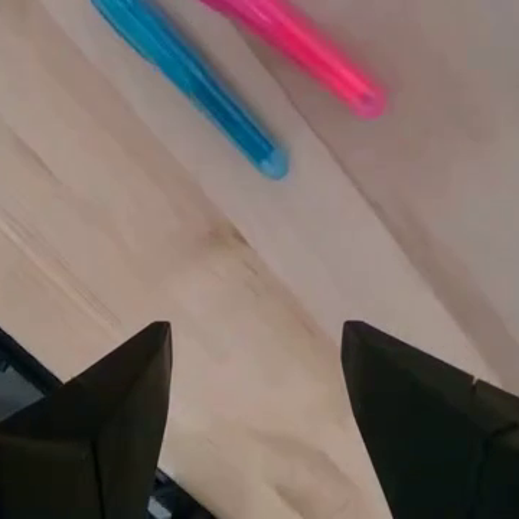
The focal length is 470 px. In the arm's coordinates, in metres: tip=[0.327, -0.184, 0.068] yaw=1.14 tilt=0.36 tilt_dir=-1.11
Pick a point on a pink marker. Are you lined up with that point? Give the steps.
Pink marker: at (307, 54)
Going straight down, the gripper lands at: (293, 197)
Error right in the image ≈ 0.000 m
Error up in the image ≈ 0.050 m
Image right, in the arm's axes = (cos(yaw), sin(yaw)) = (cos(1.14), sin(1.14)) = (0.418, 0.909)
Image up, in the arm's axes = (-sin(yaw), cos(yaw)) = (-0.909, 0.418)
Move = error right × image right + error up × image up = 0.000 × (0.418, 0.909) + 0.050 × (-0.909, 0.418) = (-0.045, 0.021) m
New position = tip + move = (0.327, -0.184) + (-0.045, 0.021) = (0.282, -0.163) m
Length of the move = √((-0.045)² + 0.021²) = 0.050 m
Lined up (within 0.02 m)? 0.050 ≥ 0.02, so no
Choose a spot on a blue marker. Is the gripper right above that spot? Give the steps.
Blue marker: at (189, 82)
Going straight down, the gripper lands at: (293, 197)
Error right in the image ≈ -0.037 m
Error up in the image ≈ 0.039 m
Image right, in the arm's axes = (cos(yaw), sin(yaw)) = (cos(1.14), sin(1.14)) = (0.418, 0.909)
Image up, in the arm's axes = (-sin(yaw), cos(yaw)) = (-0.909, 0.418)
Move = error right × image right + error up × image up = -0.037 × (0.418, 0.909) + 0.039 × (-0.909, 0.418) = (-0.051, -0.017) m
New position = tip + move = (0.327, -0.184) + (-0.051, -0.017) = (0.276, -0.201) m
Length of the move = √((-0.051)² + (-0.017)²) = 0.054 m
Lined up (within 0.02 m)? 0.054 ≥ 0.02, so no
